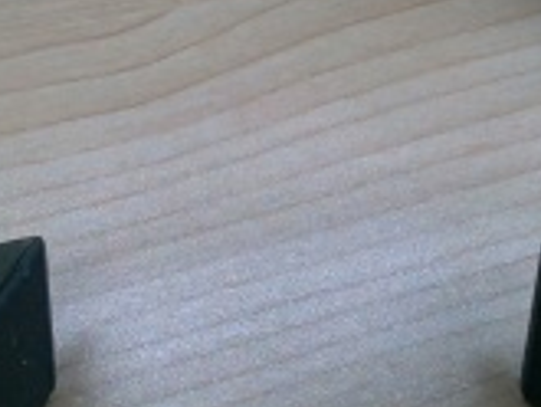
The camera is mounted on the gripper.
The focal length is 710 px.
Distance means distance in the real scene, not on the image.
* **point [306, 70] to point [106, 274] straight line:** 6 centimetres
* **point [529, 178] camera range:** 13 centimetres
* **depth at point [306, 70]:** 14 centimetres
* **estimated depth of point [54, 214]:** 12 centimetres
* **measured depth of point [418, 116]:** 14 centimetres
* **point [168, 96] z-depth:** 13 centimetres
